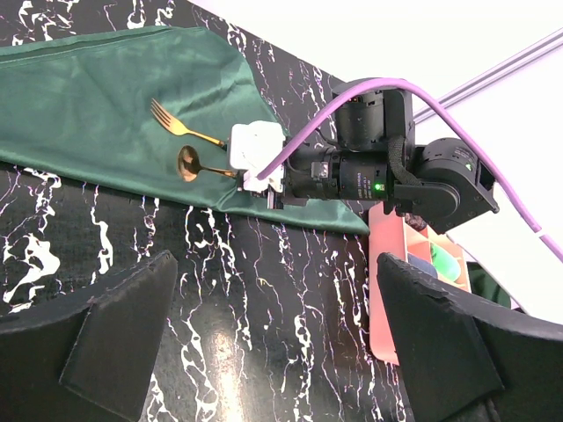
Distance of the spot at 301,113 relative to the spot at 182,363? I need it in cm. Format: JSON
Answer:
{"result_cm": 47.1}
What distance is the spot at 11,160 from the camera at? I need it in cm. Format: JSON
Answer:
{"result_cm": 30.5}
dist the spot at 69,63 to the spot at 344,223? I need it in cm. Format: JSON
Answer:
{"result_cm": 44.3}
